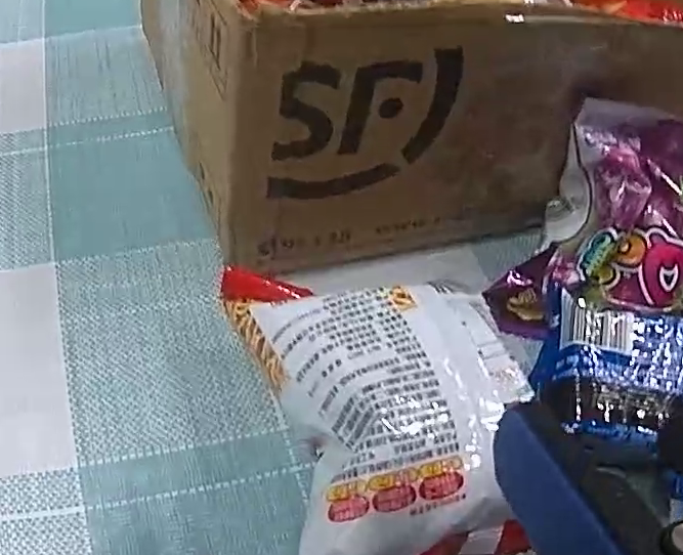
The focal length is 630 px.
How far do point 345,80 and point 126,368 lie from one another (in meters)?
0.110

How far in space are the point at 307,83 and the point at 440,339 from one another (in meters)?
0.074

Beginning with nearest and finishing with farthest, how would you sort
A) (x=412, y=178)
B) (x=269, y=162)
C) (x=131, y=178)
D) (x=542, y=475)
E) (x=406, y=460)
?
(x=542, y=475) < (x=406, y=460) < (x=269, y=162) < (x=412, y=178) < (x=131, y=178)

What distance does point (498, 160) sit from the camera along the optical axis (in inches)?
8.28

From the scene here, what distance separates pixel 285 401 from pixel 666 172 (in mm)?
158

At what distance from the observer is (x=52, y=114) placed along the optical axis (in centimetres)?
24.9

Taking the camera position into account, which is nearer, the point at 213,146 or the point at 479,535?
the point at 479,535

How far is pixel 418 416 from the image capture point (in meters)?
0.149

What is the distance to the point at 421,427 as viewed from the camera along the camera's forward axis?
14.8cm

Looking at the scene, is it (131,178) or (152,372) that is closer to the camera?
(152,372)

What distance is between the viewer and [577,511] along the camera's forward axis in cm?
8.7

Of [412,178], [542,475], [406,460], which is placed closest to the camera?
[542,475]

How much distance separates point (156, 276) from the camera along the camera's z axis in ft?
0.695

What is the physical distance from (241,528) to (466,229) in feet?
0.446

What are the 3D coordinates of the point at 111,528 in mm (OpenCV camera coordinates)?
(-62, 73, 160)

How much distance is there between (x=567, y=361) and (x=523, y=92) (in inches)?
3.36

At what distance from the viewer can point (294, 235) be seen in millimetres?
205

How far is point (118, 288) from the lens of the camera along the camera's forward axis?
20.6 centimetres

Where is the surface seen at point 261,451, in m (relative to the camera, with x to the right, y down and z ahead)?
(-0.023, 0.052, 0.184)

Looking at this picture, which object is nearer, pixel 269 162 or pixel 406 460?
pixel 406 460

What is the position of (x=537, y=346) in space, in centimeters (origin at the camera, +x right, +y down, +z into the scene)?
(7.2, 2.6, 22.4)

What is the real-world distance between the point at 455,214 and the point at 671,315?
3.52 inches

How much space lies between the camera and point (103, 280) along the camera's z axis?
0.207 m
